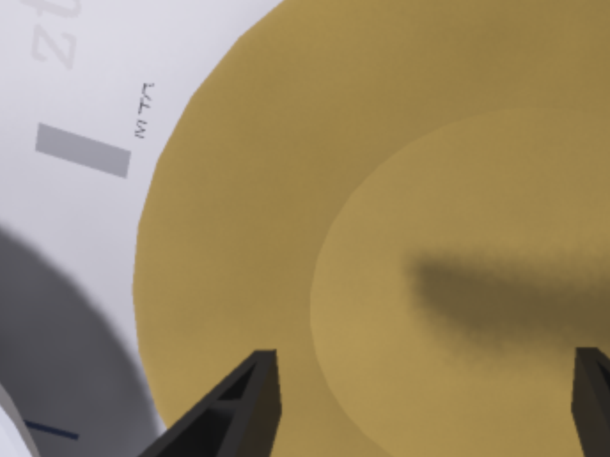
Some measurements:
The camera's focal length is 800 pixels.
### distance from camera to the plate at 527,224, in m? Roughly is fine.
0.20

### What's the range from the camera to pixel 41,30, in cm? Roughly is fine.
20

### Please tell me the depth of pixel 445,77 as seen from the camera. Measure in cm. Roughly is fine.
18

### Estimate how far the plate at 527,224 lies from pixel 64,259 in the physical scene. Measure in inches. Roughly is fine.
5

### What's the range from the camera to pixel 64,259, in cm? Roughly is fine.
22

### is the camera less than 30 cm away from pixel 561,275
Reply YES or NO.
YES

